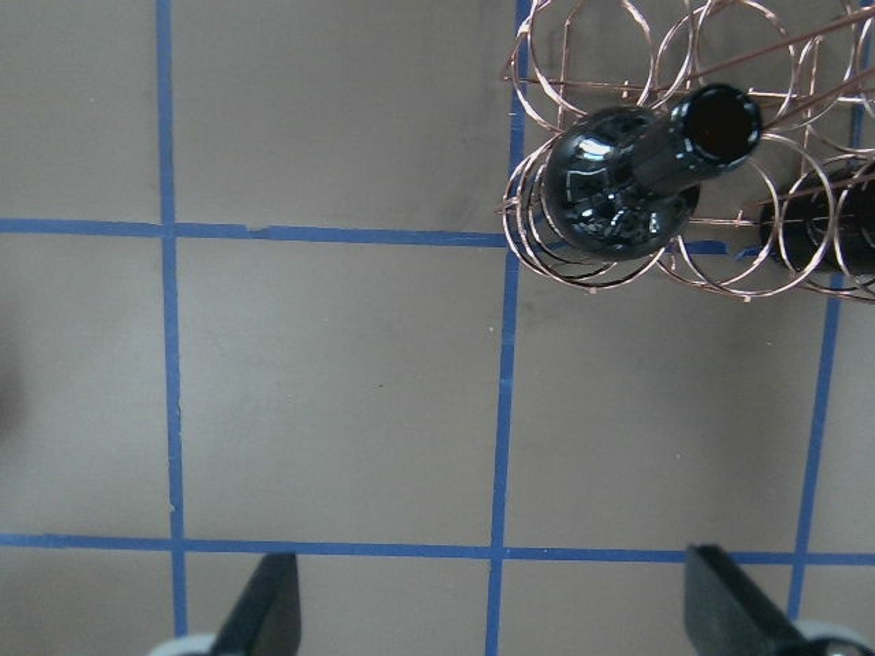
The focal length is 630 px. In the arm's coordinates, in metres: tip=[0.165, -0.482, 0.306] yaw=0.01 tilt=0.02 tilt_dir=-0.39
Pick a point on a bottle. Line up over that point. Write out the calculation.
Bottle: pixel (626, 167)
Where the gripper would land: (452, 366)
Offset right in the image ≈ 0.066 m
Offset up in the image ≈ 0.112 m
Image right, in the arm's axes = (cos(yaw), sin(yaw)) = (cos(0.01), sin(0.01)) = (1.000, 0.010)
Image up, in the arm's axes = (-sin(yaw), cos(yaw)) = (-0.010, 1.000)
Move = offset right × image right + offset up × image up = 0.066 × (1.000, 0.010) + 0.112 × (-0.010, 1.000) = (0.065, 0.113) m
Goal = tip + move = (0.165, -0.482) + (0.065, 0.113) = (0.230, -0.369) m
Distance to move = √(0.065² + 0.113²) = 0.130 m
Lined up before moving (within 0.02 m)? 0.130 ≥ 0.02, so no
